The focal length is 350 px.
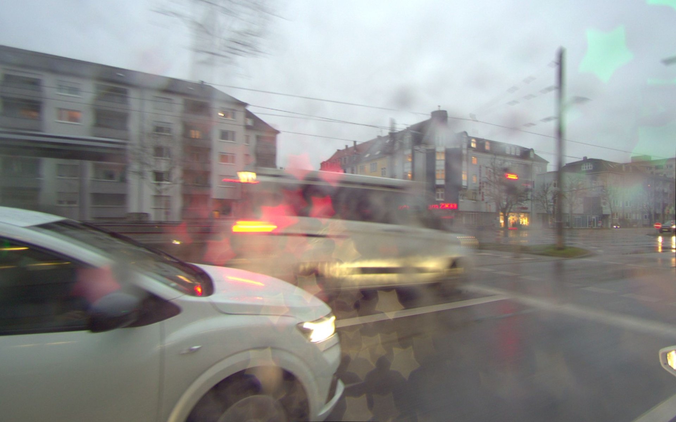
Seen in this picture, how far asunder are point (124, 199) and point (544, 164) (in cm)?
7859

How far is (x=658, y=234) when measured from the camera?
3624cm

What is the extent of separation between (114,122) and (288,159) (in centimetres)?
4102

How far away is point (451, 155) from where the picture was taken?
5865 cm

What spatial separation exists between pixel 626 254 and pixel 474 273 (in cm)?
4249

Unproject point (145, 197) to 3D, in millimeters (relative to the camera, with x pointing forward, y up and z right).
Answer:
(37644, 1687, -21198)

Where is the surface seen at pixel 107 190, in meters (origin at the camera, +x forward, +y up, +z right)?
(36.70, 2.35, -24.71)

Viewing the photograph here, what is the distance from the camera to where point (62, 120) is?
112ft

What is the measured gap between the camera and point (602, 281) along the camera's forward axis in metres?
8.26

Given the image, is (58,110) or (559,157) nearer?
(559,157)

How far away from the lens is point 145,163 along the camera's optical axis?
3765cm

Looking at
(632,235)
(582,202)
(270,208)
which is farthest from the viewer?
(582,202)

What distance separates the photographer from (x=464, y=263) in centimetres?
658

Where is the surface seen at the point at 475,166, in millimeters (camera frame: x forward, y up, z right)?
(64465, 8405, 25104)

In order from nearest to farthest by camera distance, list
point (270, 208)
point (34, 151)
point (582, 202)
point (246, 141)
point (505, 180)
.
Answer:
point (270, 208) → point (34, 151) → point (505, 180) → point (246, 141) → point (582, 202)

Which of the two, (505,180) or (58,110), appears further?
(58,110)

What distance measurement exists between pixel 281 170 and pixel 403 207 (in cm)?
222

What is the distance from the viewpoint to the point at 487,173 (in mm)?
66198

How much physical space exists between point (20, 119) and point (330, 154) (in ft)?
133

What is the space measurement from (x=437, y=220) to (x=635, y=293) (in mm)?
4109

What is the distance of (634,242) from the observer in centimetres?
3743

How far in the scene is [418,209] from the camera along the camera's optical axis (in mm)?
6082

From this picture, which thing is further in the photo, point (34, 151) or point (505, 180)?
point (505, 180)
